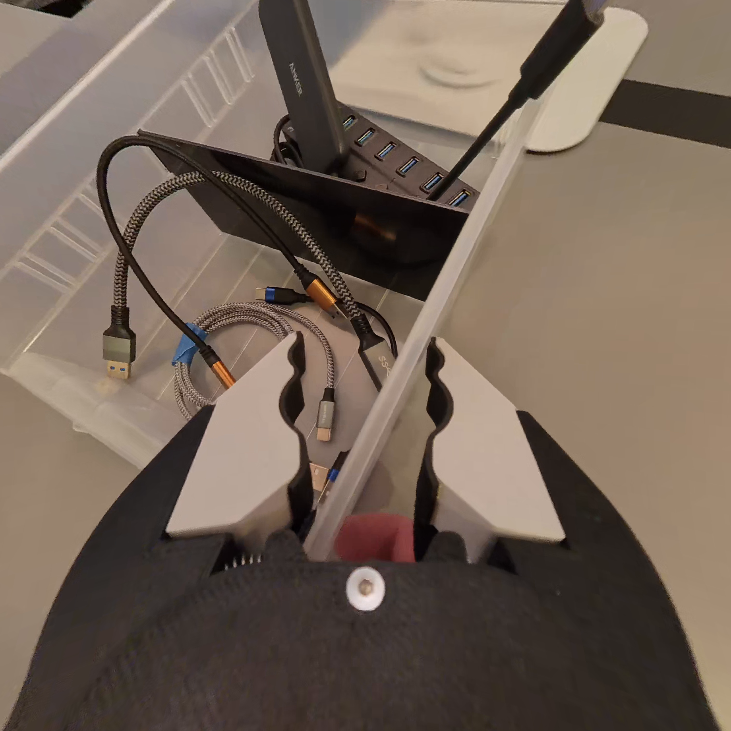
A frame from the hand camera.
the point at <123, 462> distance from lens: 197 mm
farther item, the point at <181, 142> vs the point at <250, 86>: The point at <250, 86>
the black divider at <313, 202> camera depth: 170 mm
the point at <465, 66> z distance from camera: 259 mm
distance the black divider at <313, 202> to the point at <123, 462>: 192 mm
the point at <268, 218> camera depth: 191 mm
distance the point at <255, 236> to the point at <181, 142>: 68 mm
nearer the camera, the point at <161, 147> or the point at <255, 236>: The point at <161, 147>
